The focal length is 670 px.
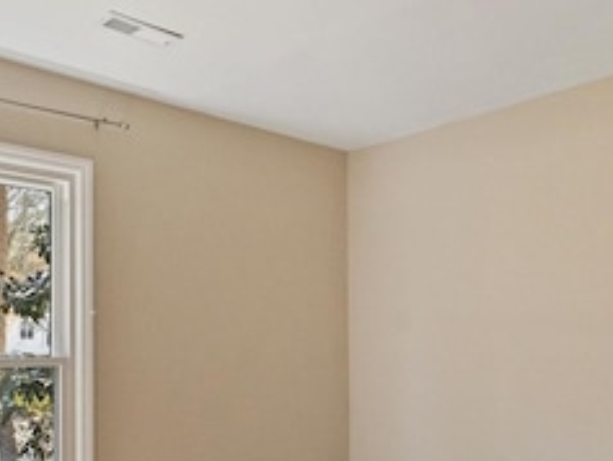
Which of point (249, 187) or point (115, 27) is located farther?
point (249, 187)

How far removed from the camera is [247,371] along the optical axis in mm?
3608

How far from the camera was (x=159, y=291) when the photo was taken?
3.32 meters

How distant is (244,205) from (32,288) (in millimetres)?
1226

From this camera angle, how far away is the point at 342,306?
419 centimetres

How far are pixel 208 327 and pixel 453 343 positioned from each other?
1.34 m

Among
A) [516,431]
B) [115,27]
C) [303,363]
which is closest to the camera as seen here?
[115,27]

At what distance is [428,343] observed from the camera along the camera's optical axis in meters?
3.75

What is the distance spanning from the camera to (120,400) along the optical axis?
3.09 m

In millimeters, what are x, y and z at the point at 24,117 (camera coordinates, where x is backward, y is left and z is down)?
(-3008, 1212, -450)

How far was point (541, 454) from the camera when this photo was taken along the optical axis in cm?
315

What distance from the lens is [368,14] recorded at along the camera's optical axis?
265 cm

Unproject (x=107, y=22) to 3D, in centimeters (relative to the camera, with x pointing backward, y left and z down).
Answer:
(-268, 75, -75)

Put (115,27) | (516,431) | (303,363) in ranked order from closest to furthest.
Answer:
(115,27) < (516,431) < (303,363)

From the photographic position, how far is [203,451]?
11.0 feet

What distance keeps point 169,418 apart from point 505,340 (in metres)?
1.76

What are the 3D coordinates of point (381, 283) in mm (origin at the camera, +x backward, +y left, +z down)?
(-4072, -457, 353)

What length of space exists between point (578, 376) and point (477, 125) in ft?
4.68

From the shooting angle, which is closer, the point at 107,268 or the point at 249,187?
the point at 107,268

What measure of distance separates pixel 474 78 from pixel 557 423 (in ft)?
5.48

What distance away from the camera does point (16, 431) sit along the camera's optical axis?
2.83 metres

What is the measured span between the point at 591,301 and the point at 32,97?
8.75 ft
